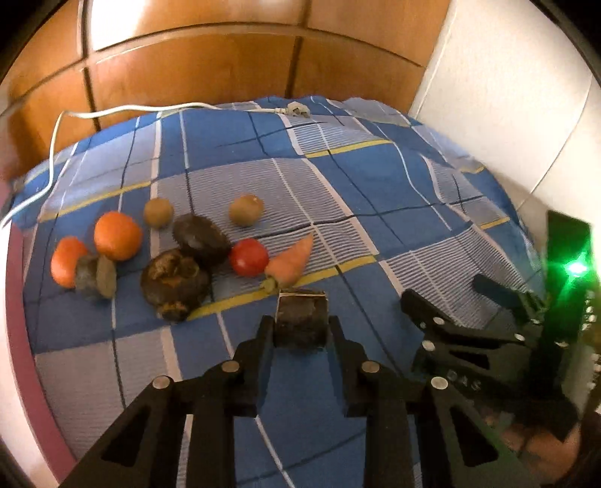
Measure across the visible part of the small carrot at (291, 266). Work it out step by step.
Real size ≈ 2.1 cm
Endpoints: (282, 252), (299, 278)
Size in the image = √((299 - 282)² + (278 - 252)²) = 31 px
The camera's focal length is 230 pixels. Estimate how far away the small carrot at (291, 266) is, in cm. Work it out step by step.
Distance from the camera = focal length · real size / size in the image = 230 · 2.1 / 31 = 15.6 cm
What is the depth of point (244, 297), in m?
0.149
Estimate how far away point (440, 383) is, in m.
0.061
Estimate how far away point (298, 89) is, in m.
0.383
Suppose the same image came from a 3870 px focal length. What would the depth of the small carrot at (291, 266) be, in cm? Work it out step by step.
Distance from the camera = focal length · real size / size in the image = 3870 · 2.1 / 31 = 262.2 cm
